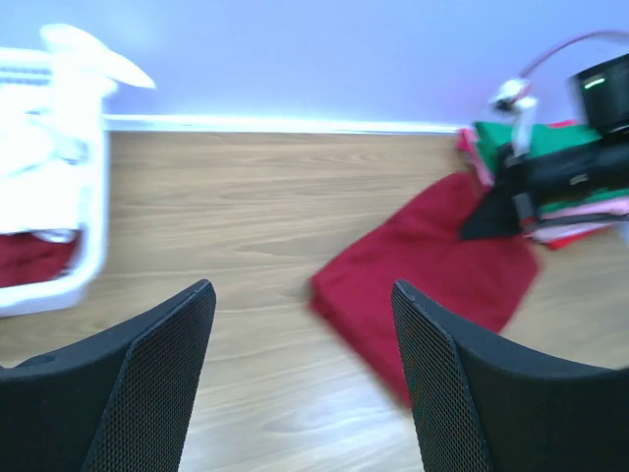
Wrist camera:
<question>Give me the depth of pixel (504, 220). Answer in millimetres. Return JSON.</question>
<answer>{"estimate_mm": 465}</answer>
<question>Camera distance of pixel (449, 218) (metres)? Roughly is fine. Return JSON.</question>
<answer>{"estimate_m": 0.50}</answer>
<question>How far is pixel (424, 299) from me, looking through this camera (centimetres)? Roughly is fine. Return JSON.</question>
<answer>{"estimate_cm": 12}</answer>
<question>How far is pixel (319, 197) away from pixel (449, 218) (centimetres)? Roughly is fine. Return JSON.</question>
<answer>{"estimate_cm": 20}</answer>
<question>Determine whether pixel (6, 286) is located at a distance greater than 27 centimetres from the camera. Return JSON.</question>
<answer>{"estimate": true}</answer>
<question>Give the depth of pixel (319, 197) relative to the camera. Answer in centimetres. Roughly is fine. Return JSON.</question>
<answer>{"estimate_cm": 60}</answer>
